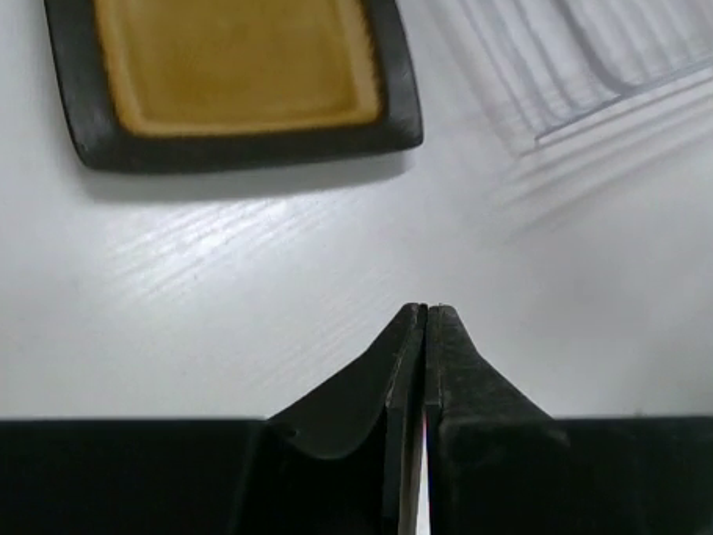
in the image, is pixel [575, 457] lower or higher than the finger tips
lower
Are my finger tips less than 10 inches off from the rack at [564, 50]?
no
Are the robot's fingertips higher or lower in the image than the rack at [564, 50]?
lower
